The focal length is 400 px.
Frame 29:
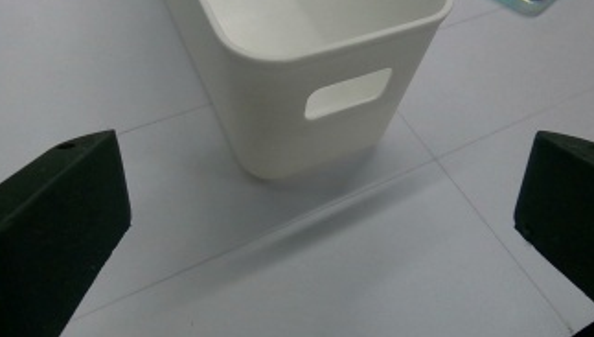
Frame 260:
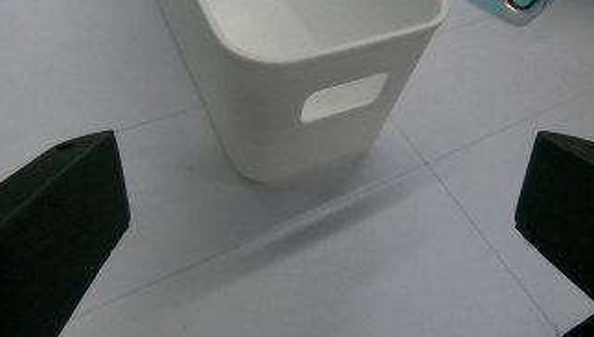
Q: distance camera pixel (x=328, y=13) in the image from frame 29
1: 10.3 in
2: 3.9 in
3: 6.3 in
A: 1: 10.3 in
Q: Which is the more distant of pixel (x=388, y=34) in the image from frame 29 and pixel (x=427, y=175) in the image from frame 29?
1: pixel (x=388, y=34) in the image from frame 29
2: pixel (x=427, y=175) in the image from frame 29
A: 2: pixel (x=427, y=175) in the image from frame 29
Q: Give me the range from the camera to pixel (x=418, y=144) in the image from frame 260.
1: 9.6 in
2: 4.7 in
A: 1: 9.6 in
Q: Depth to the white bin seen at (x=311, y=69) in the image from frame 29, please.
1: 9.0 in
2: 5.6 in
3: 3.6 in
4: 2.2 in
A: 2: 5.6 in
